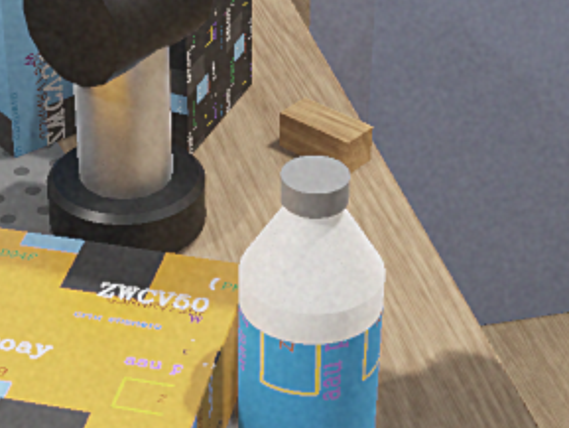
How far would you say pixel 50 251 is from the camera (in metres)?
0.856

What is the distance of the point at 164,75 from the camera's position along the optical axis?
0.912 meters

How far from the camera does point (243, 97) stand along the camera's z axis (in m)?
1.102

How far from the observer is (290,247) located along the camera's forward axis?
72.5 centimetres

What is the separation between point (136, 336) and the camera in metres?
0.801

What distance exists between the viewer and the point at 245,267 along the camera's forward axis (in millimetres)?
745

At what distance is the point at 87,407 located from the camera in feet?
2.486

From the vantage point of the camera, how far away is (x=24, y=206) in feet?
3.257
